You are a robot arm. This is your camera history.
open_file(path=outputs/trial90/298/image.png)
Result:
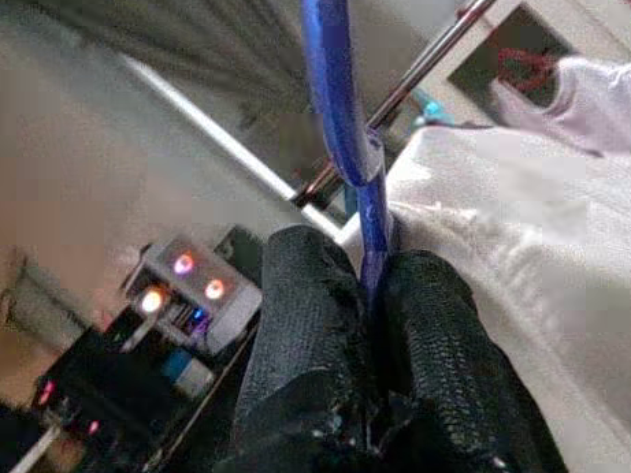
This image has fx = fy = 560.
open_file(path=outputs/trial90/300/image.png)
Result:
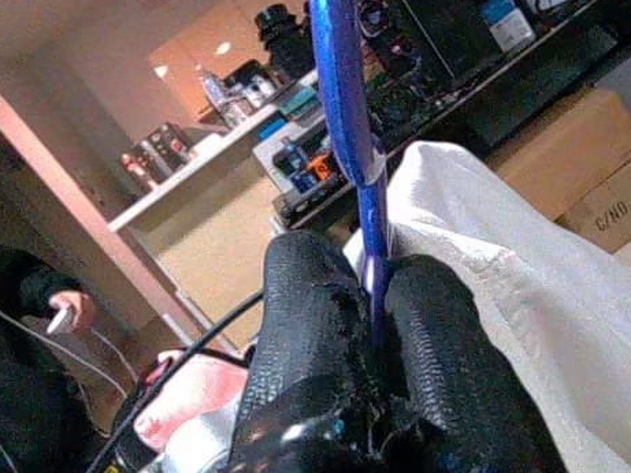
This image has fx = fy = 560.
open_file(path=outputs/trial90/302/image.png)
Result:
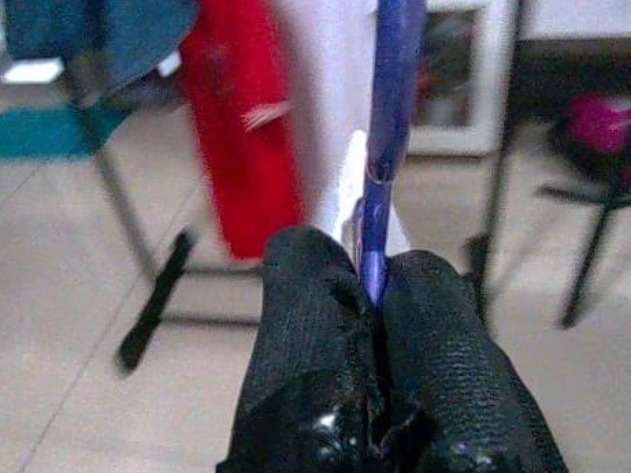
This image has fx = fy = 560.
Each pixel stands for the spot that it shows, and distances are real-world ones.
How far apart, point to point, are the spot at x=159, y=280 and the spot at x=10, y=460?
Somewhere around 41.5 centimeters.
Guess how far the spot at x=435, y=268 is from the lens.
The camera is 8.4 centimeters from the spot at x=435, y=268.
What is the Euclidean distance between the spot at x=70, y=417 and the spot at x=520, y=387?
110.5 centimeters
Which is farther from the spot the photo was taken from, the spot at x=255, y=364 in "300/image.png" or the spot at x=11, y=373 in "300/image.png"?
It's the spot at x=11, y=373 in "300/image.png".
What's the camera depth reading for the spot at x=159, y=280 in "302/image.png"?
I'd estimate 119.9 centimeters.
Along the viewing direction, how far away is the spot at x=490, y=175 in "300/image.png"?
It's roughly 23.7 centimeters from the lens.
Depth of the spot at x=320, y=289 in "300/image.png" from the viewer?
Its depth is about 7.1 centimeters.
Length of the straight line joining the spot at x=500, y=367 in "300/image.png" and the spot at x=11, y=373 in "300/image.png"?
It's about 119.4 centimeters.
